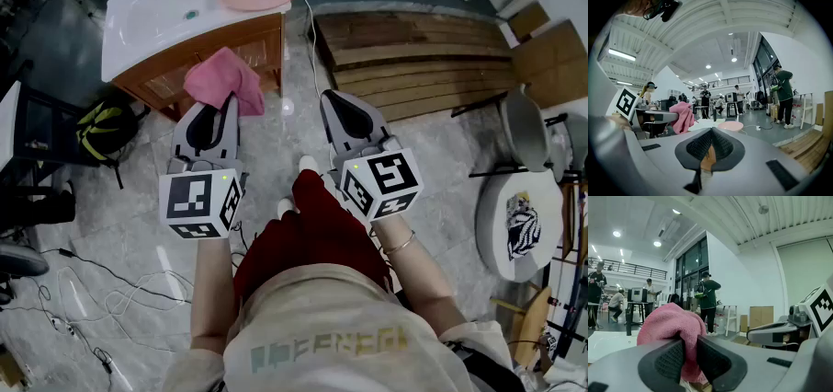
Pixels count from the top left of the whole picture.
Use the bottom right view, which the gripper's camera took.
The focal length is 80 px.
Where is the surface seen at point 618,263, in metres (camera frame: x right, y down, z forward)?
(-6.062, -2.199, 3.257)

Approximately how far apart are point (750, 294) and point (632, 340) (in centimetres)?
269.6

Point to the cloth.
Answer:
(670, 325)

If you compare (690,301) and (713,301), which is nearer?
(713,301)

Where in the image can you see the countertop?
(603, 346)

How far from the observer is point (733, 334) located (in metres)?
2.135

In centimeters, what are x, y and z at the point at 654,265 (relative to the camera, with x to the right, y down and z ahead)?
(-446.5, -243.8, 556.3)

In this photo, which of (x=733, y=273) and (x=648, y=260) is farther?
(x=648, y=260)

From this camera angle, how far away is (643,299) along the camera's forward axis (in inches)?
79.13

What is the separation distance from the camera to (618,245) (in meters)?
3.078

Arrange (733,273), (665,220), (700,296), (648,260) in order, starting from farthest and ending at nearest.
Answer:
(648,260)
(665,220)
(733,273)
(700,296)

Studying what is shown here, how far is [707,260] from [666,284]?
409.6cm

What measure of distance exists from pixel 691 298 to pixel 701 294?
2644mm

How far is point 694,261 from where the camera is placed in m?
4.971

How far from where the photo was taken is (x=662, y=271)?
238.88 inches

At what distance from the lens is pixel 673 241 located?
5121mm

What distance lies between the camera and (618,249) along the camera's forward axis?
124.74 inches

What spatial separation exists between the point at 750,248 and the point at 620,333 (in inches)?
135.62

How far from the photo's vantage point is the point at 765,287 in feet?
7.188
